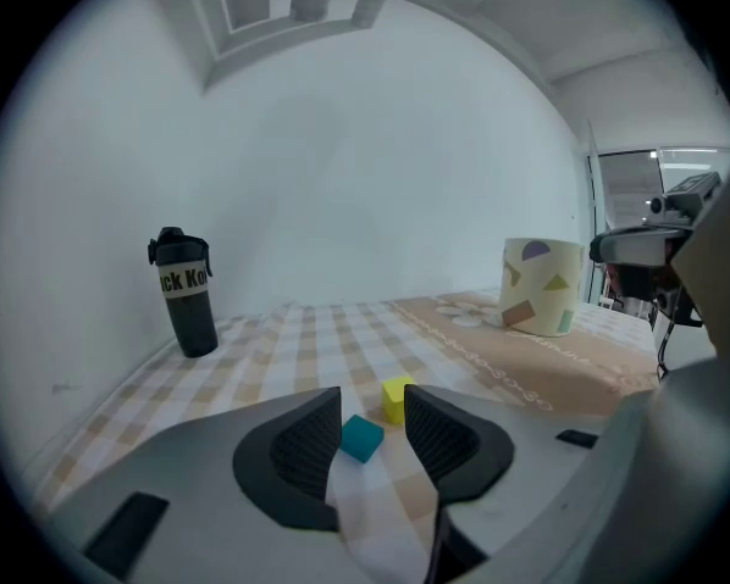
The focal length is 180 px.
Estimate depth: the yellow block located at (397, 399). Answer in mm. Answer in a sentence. From the viewpoint of this photo, the yellow block located at (397, 399) is 144 mm away.
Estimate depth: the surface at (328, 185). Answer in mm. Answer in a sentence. From the viewpoint of this photo, the surface at (328, 185) is 443 mm away.
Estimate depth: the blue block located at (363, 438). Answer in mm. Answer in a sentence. From the viewpoint of this photo, the blue block located at (363, 438) is 124 mm away.
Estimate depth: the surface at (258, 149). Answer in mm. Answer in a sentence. From the viewpoint of this photo, the surface at (258, 149) is 369 mm away.
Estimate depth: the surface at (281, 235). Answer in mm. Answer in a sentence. From the viewpoint of this photo, the surface at (281, 235) is 436 mm away.
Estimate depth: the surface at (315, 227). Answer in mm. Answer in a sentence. From the viewpoint of this photo, the surface at (315, 227) is 456 mm away.
